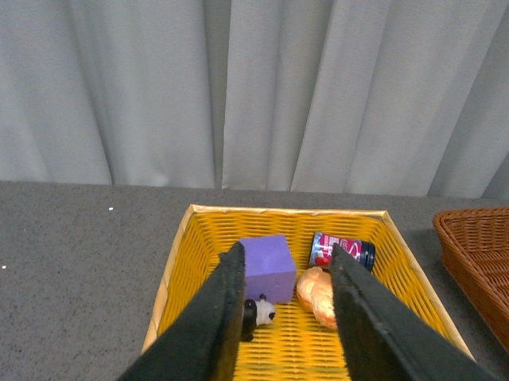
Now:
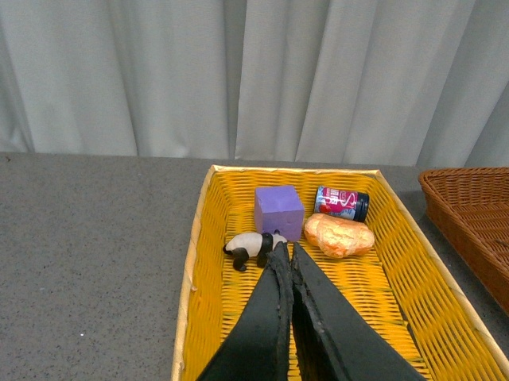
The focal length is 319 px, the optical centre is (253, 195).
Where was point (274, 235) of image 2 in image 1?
[259, 302]
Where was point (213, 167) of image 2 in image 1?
[192, 207]
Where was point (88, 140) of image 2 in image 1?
[54, 167]
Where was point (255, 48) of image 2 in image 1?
[242, 68]
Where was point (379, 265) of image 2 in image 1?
hidden
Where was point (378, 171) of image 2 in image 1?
[385, 213]
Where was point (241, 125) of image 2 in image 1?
[227, 153]
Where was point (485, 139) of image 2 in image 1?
[507, 166]
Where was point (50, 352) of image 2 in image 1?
out of view
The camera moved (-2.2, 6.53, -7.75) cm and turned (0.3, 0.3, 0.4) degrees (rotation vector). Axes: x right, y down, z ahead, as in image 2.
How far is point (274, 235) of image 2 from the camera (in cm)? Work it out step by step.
In image 1: (259, 302)
Lens distortion: small
Corrected for the turn = (259, 302) rotated by (-0.3, -0.3, -0.4) degrees = (258, 304)
Parallax in y = 304 - 235 = 69 px
Pixels from centre = 304 - 195 = 109 px
Depth = (focal length * move down - pixels from centre * move ahead) / parallax = (319 * 6.53 - 109 * (-7.75)) / 69 = (2083.07 - (-844.75)) / 69 = 2927.82 / 69 = 42.4 cm
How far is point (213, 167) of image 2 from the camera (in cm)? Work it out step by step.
In image 1: (192, 207)
Lens distortion: small
Corrected for the turn = (192, 207) rotated by (-0.3, -0.3, -0.4) degrees = (190, 209)
Parallax in y = 209 - 167 = 42 px
Pixels from centre = 209 - 195 = 14 px
Depth = (focal length * move down - pixels from centre * move ahead) / parallax = (319 * 6.53 - 14 * (-7.75)) / 42 = (2083.07 - (-108.5)) / 42 = 2191.57 / 42 = 52.2 cm
